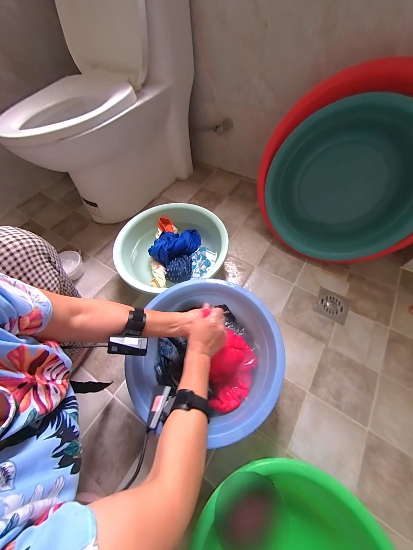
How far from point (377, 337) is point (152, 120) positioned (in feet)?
3.522

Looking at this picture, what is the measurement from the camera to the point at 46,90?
74.5 centimetres

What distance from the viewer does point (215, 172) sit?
1092 millimetres

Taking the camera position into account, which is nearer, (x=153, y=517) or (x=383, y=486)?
(x=153, y=517)

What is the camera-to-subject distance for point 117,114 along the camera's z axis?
0.645 m

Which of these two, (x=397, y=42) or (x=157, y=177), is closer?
(x=397, y=42)

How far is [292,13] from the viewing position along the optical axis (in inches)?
23.75

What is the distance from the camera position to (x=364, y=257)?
675mm

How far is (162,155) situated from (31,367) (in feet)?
3.069

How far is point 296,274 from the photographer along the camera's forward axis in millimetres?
747

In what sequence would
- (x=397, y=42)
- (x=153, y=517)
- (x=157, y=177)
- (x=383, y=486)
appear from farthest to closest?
(x=157, y=177), (x=397, y=42), (x=383, y=486), (x=153, y=517)

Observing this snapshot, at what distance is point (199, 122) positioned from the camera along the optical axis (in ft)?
3.217

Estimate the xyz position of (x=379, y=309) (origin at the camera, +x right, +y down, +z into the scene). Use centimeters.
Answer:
(55.9, 11.2, 66.4)

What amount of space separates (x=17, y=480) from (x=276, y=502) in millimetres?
435

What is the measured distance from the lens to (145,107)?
2.320 feet

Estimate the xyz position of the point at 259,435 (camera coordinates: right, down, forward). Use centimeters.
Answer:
(13.6, 40.8, 52.3)

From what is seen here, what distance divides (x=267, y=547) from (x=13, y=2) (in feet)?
6.138

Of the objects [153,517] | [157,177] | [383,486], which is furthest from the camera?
[157,177]

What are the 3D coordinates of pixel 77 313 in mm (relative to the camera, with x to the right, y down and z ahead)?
(-228, 68, 365)

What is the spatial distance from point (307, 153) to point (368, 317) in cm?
59.1

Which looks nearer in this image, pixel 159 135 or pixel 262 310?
pixel 262 310

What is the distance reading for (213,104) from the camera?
2.894 ft

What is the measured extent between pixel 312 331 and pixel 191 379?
450 mm
